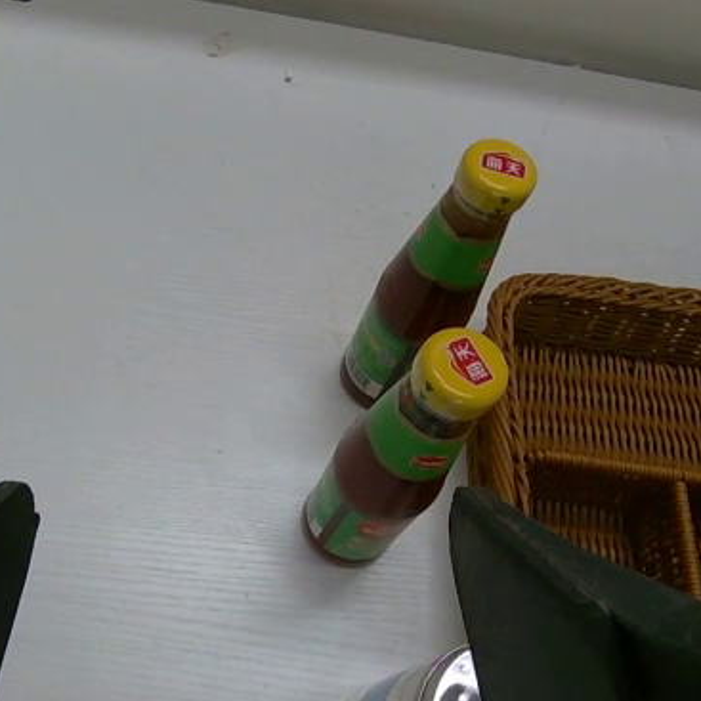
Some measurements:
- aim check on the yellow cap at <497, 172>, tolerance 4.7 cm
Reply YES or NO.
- NO
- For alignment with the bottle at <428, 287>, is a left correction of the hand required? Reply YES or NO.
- NO
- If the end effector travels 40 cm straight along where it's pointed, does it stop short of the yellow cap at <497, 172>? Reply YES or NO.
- NO
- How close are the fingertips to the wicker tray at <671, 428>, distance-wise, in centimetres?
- Roughly 43.1 cm
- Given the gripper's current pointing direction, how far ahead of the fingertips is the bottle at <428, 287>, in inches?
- Roughly 7.9 in
